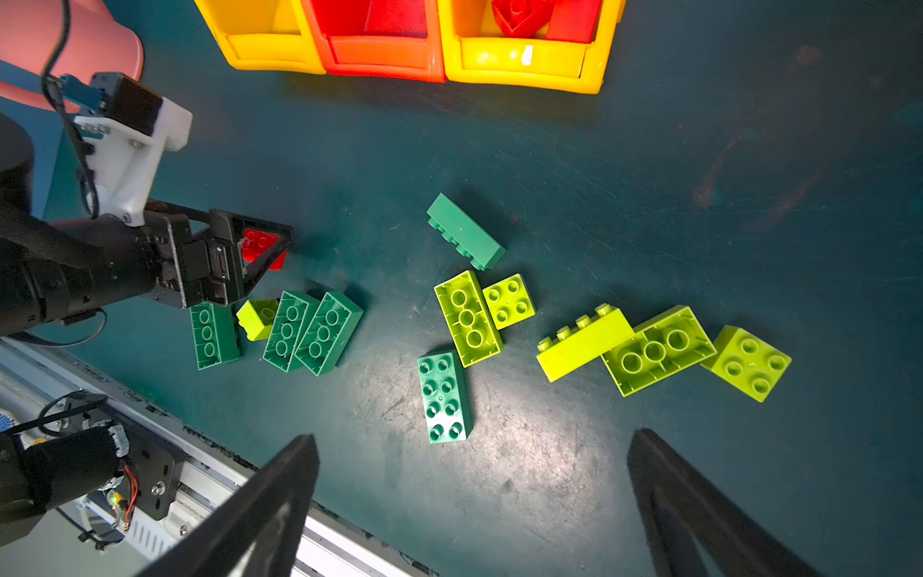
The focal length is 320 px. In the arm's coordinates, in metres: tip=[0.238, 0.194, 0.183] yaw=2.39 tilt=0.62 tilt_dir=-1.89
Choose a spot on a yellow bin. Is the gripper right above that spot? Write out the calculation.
Yellow bin: pixel (485, 56)
Spot straight below the gripper: (527, 369)
Gap right in the picture ≈ -0.025 m
Gap up in the picture ≈ 0.219 m
Picture right, in the arm's axes = (cos(yaw), sin(yaw)) = (cos(2.39), sin(2.39)) = (-0.731, 0.683)
Picture up, in the arm's axes = (-sin(yaw), cos(yaw)) = (-0.683, -0.731)
Move = gap right · picture right + gap up · picture up = -0.025 · (-0.731, 0.683) + 0.219 · (-0.683, -0.731) = (-0.131, -0.177) m
Goal = tip + move = (0.238, 0.194) + (-0.131, -0.177) = (0.107, 0.017) m
Length of the move = √((-0.131)² + (-0.177)²) = 0.220 m
Lined up (within 0.02 m)? 0.220 ≥ 0.02, so no
